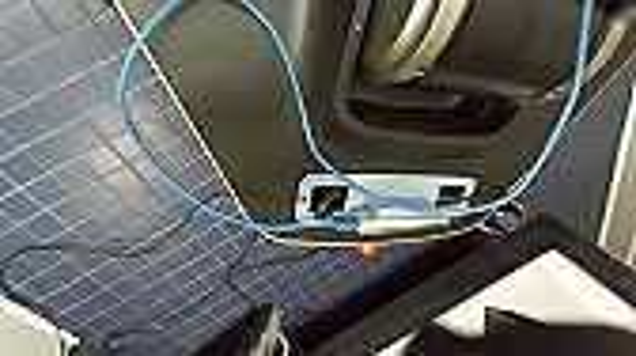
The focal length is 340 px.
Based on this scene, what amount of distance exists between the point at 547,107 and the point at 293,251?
1.963ft

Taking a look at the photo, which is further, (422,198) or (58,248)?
(58,248)

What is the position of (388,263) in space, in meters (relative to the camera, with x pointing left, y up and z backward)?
(-0.216, -0.219, -0.983)

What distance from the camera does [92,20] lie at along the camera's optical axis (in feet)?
1.499

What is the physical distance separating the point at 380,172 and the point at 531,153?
208 millimetres

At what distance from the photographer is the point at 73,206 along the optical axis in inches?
22.92

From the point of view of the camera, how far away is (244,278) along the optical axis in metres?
0.814

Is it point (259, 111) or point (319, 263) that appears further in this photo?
point (319, 263)

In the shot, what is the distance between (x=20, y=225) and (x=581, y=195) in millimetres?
1488

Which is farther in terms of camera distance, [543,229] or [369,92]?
[543,229]

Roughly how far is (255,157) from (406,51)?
142 millimetres

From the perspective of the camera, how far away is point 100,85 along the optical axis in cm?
50.1

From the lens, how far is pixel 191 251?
28.34 inches

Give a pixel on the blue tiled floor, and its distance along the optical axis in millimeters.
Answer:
(77,142), 532 millimeters

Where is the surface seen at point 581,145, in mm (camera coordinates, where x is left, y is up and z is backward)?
(-773, 121, -976)

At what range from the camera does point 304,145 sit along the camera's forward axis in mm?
298

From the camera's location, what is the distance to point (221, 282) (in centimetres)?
79.2

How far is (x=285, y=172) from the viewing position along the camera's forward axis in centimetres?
30.3
